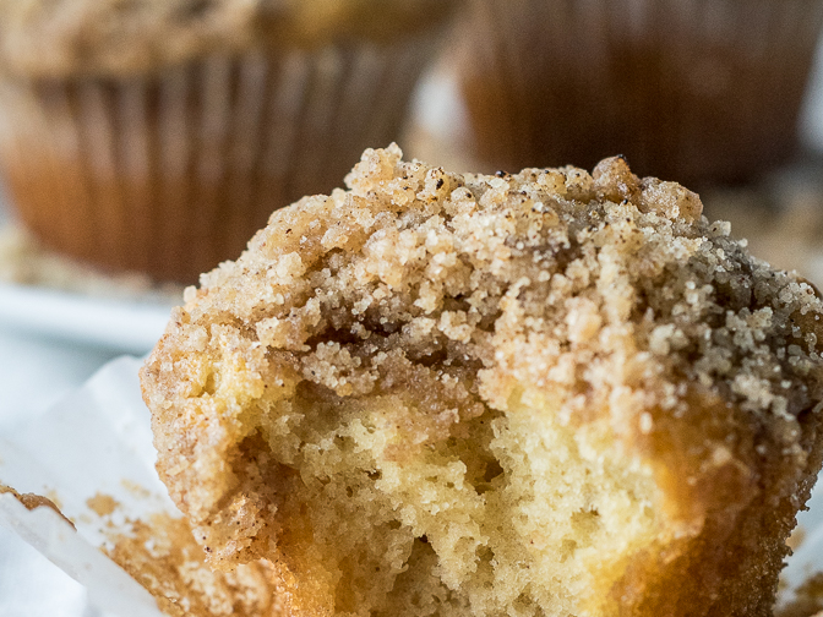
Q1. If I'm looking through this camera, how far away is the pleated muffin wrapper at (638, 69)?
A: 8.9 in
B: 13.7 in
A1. B

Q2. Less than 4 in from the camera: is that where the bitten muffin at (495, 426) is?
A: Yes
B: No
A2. B

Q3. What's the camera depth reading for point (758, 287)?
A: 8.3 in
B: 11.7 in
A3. A

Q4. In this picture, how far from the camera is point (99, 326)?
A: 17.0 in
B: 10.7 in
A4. B

